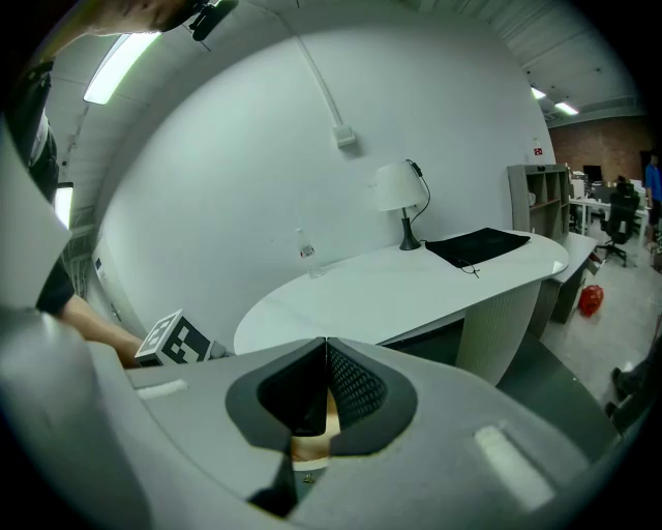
(1) So how far away from us is the lamp at (395, 190) in this picture? No need to be exact.
Solution: 52 centimetres
(2) How far into the scene is pixel (394, 329), counting from the camera? No need to be exact.
Solution: 29 centimetres
(3) Is pixel (269, 203) farther from the camera than pixel (311, 328), or is it the other way around?
Solution: pixel (269, 203)
(4) In terms of depth, which comes first from the camera: pixel (329, 123) or pixel (401, 287)?
Solution: pixel (401, 287)
(5) What's the depth to pixel (271, 258)? No need to be exact.
Solution: 83 centimetres
